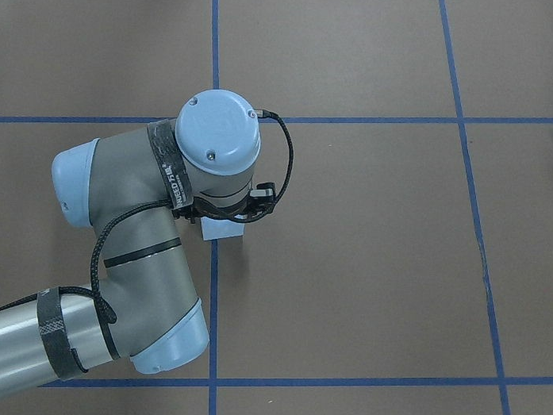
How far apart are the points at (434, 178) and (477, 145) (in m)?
0.097
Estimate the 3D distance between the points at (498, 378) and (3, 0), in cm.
99.1
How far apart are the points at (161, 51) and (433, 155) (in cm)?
48.0
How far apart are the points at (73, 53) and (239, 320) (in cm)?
52.1
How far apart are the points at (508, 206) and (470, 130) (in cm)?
13.4
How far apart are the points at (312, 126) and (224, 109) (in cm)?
42.7
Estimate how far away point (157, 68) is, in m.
0.933
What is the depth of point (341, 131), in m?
0.894
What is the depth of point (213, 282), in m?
0.807
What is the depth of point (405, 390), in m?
0.759
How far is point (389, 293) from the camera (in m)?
0.800
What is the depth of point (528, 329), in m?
0.790
